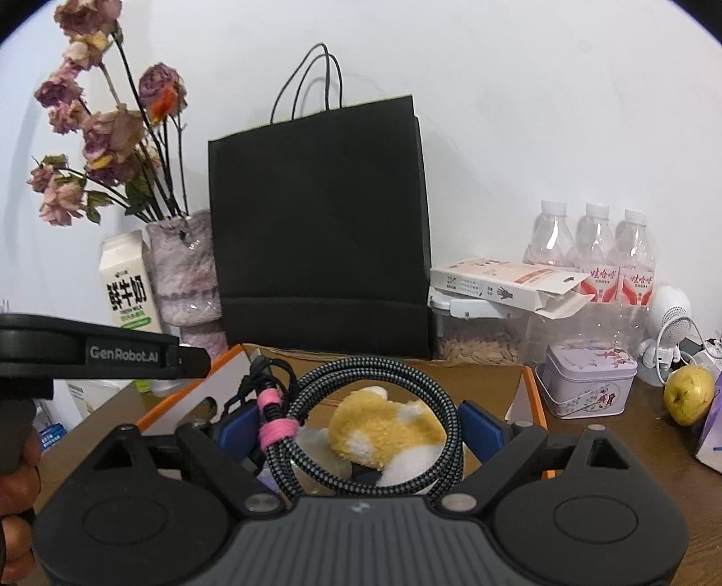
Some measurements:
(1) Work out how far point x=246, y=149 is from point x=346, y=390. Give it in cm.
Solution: 29.2 centimetres
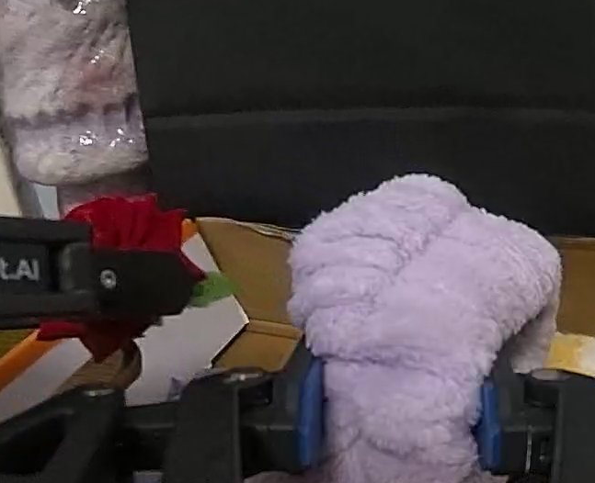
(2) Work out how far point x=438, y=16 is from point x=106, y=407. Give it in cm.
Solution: 24.2 centimetres
